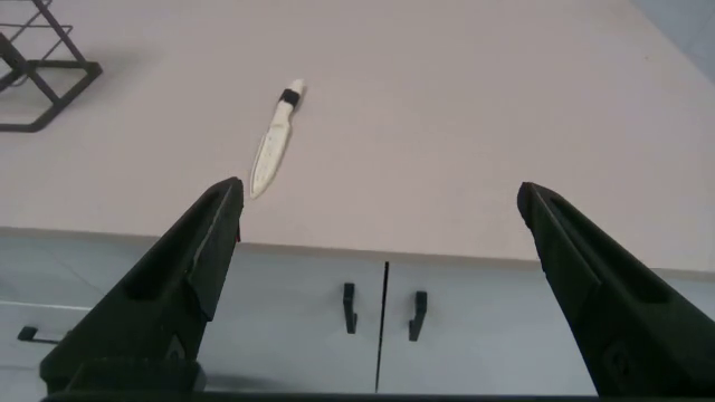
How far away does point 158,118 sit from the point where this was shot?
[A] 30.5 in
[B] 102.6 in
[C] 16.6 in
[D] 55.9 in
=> [C]
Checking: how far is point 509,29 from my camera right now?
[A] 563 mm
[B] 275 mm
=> [A]
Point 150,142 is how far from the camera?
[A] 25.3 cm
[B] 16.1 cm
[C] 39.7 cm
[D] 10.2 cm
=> [C]
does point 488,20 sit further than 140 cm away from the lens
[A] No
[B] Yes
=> [A]
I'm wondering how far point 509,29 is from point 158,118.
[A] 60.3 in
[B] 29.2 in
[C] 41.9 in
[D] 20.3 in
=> [D]
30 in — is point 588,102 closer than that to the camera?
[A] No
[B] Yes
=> [B]
